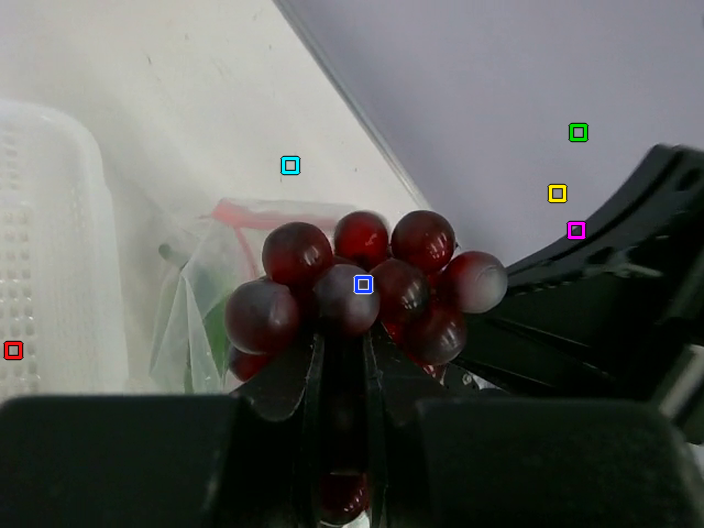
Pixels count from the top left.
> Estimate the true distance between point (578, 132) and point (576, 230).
46.3 cm
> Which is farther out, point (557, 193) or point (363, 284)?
point (557, 193)
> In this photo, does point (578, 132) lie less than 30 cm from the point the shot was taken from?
no
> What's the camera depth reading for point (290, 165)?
54.4 cm
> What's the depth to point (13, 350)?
33.7 cm
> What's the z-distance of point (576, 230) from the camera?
16.8 cm
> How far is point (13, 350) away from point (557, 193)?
65.2 cm
